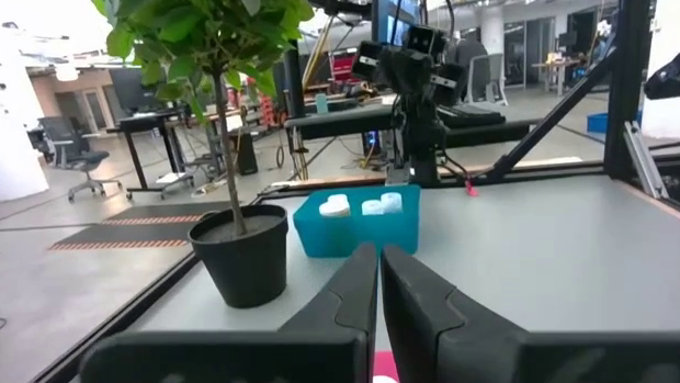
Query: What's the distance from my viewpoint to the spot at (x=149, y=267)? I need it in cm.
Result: 216.6 cm
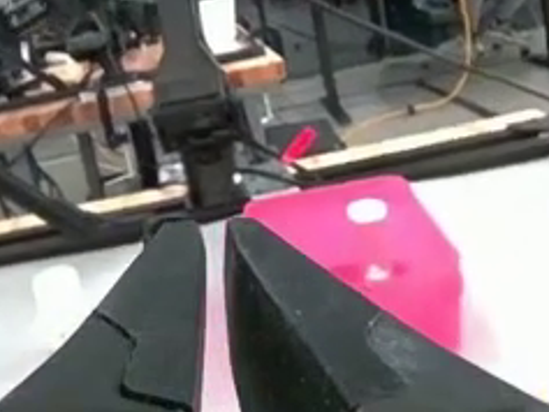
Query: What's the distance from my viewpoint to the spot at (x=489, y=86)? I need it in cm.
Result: 437.4 cm
